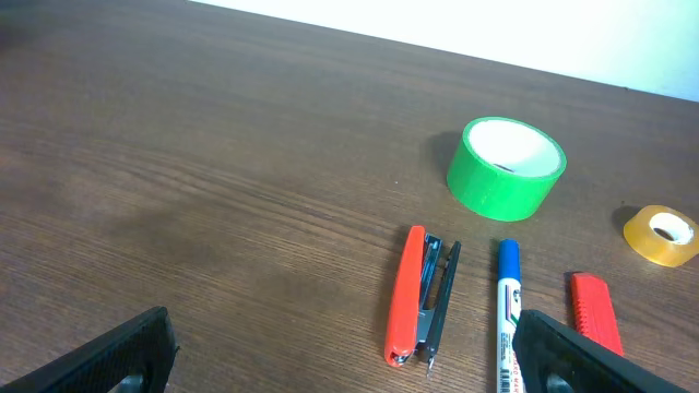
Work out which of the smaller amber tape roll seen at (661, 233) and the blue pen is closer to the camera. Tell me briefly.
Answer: The blue pen, I think.
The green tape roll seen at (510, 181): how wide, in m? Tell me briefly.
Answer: I'd say 0.08 m.
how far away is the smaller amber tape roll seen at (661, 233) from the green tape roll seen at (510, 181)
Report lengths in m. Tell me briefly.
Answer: My estimate is 0.16 m.
